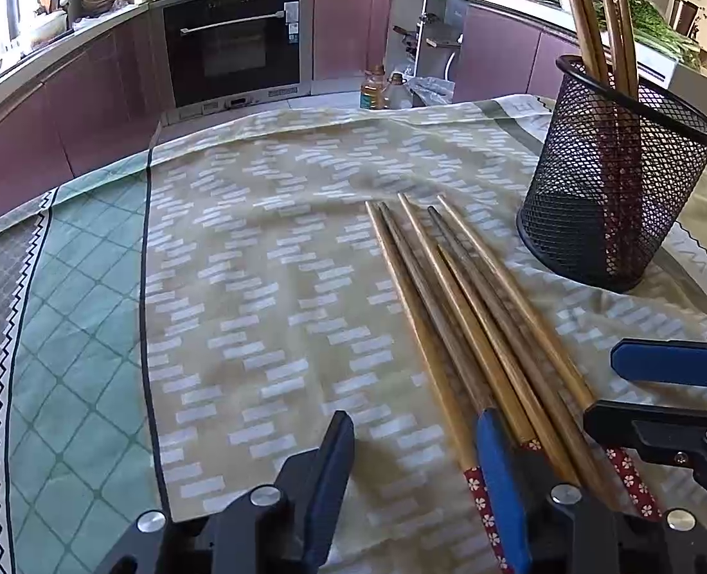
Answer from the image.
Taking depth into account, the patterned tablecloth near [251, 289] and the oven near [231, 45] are 224.1 centimeters apart.
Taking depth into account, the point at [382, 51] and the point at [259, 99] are 75.1 centimeters apart.
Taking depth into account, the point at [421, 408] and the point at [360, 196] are 12.5 centimeters apart.
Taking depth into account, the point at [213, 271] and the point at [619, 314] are 19.3 centimeters apart.
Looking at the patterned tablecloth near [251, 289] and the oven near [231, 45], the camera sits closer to the patterned tablecloth.
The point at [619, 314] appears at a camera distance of 15.8 centimeters.
